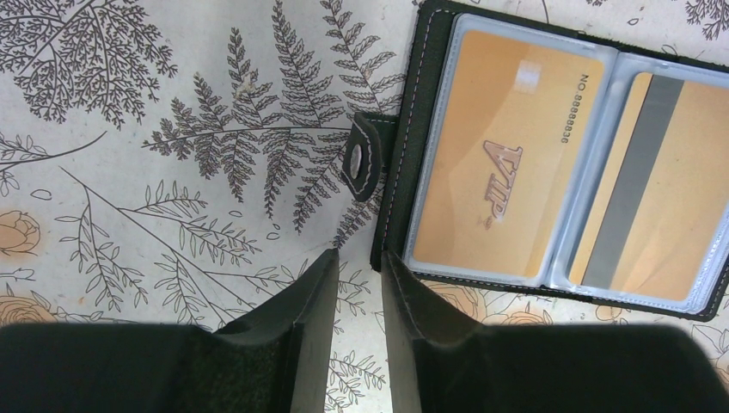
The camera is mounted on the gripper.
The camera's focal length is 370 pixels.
Is the card holder @ column 555, row 195 farther from the gripper's fingertips than 1.9in, taking the shortest straight path?
(1) Yes (2) No
1

Would a rightward motion of the gripper carry it away from the gold credit card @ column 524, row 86?
(1) No (2) Yes
1

To place the card holder @ column 555, row 195 at the gold credit card, would a person move it down or up in the picture?
(1) down (2) up
2

